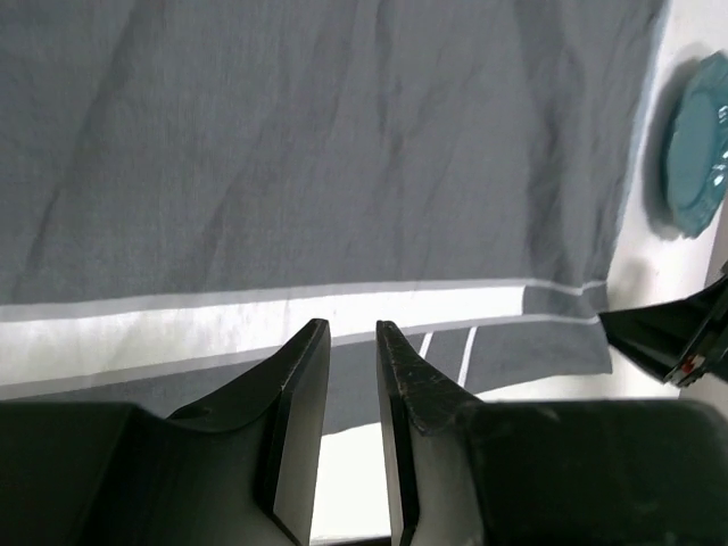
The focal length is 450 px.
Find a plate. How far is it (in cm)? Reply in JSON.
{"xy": [696, 148], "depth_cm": 52.0}
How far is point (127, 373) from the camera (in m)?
0.205
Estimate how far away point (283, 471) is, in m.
0.084
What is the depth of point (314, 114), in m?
0.237
